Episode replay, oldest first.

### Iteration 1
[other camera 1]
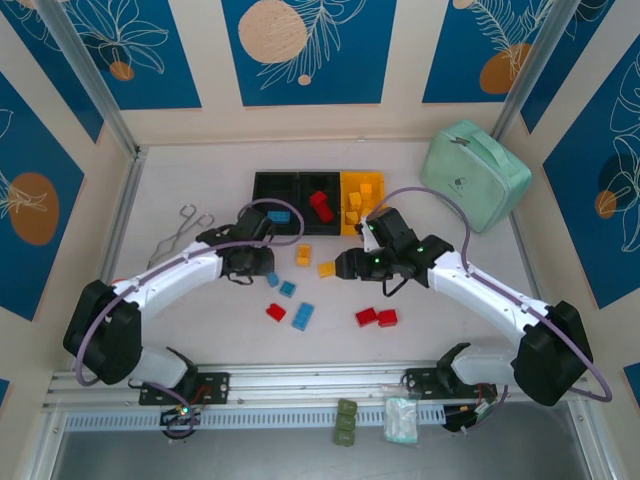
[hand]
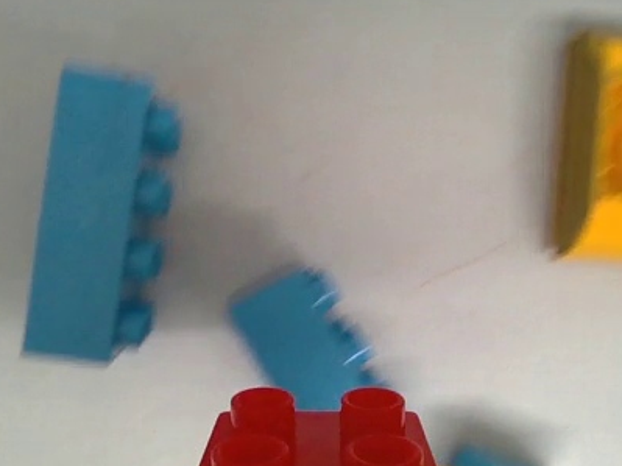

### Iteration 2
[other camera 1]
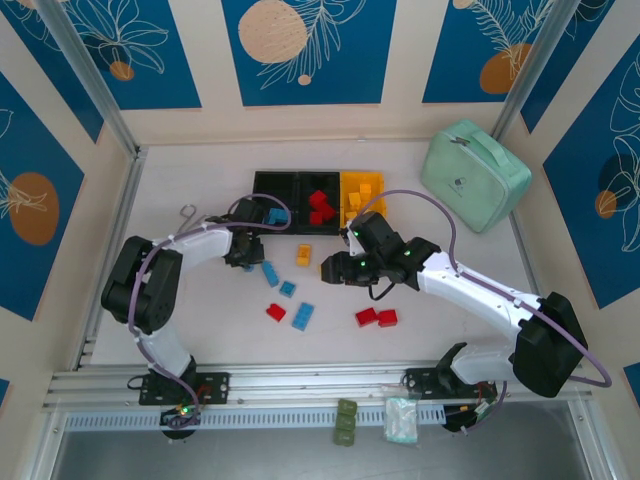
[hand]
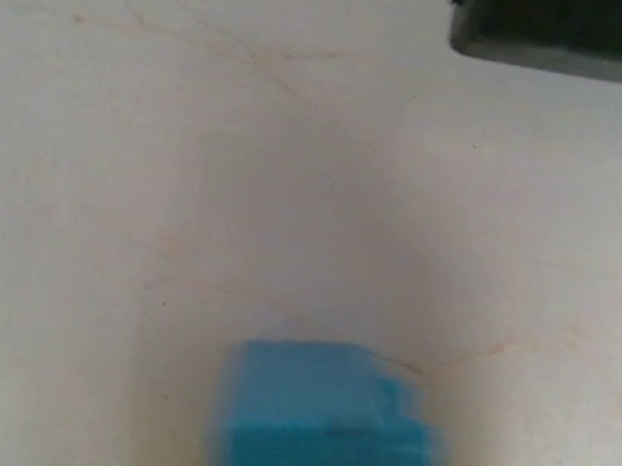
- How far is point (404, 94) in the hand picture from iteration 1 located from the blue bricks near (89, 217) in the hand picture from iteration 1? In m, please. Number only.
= 0.092
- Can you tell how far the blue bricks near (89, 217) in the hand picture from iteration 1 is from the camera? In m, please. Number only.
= 0.133
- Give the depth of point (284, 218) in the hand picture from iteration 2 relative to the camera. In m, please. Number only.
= 0.091
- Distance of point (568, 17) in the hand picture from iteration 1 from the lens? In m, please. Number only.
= 0.181
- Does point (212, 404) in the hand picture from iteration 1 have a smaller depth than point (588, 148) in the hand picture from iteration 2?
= No
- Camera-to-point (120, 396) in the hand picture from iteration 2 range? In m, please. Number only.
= 0.093
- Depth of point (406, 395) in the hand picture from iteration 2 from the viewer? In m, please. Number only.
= 0.092
